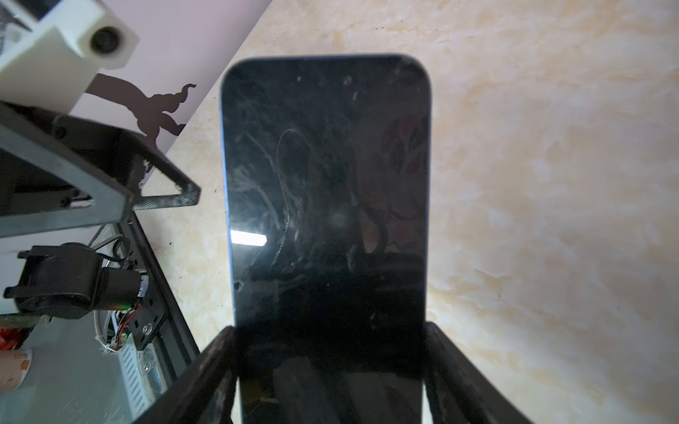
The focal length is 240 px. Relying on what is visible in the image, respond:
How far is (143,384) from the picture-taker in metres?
0.348

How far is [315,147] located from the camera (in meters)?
0.080

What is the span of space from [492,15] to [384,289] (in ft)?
1.267

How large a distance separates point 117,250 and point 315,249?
0.635 meters

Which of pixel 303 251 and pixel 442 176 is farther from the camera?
pixel 442 176

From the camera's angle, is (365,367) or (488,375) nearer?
(365,367)

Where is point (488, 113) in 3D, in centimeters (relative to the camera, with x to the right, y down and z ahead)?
(17.6, -9.1, 26.3)

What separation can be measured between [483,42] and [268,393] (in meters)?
0.393

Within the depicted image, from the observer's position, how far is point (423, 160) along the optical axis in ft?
0.262

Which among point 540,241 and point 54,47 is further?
point 540,241

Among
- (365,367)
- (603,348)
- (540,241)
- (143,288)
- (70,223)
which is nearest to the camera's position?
(365,367)

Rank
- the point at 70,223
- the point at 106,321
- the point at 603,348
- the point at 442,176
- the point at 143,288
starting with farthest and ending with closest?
1. the point at 106,321
2. the point at 143,288
3. the point at 442,176
4. the point at 603,348
5. the point at 70,223

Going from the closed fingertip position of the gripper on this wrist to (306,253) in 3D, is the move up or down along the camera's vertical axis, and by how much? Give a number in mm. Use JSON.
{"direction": "up", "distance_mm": 33}

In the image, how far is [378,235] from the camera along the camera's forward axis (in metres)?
0.083

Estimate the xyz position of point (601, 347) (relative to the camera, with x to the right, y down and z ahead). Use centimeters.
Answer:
(19.3, 9.7, 16.9)

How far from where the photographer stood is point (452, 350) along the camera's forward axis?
0.247ft

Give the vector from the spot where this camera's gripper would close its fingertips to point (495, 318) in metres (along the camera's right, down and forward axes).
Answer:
(0.142, 0.042, 0.106)

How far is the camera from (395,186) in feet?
0.266

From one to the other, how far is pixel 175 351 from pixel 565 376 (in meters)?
0.443

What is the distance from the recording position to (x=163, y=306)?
1.262ft

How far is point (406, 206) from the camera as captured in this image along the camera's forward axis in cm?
8.2

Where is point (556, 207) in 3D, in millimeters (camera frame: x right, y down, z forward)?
(199, 5, 208)

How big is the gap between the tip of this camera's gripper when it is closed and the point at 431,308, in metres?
0.168

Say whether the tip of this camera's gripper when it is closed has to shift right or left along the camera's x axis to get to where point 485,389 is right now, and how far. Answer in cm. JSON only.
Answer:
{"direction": "right", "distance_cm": 4.1}

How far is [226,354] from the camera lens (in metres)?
0.081

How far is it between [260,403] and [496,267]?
0.706 feet

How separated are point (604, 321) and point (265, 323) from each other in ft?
0.794
